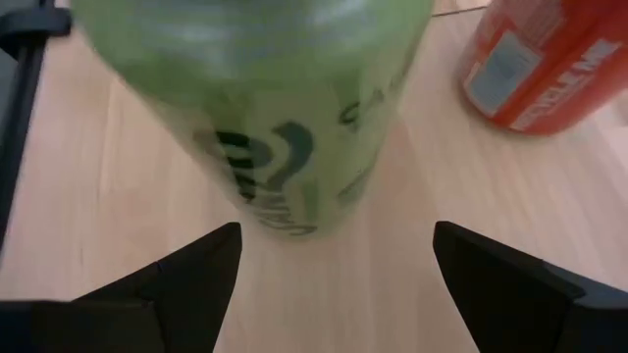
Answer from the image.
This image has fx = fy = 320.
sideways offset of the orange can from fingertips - 76 mm to the right
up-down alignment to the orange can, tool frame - 53 mm up
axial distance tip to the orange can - 30 mm
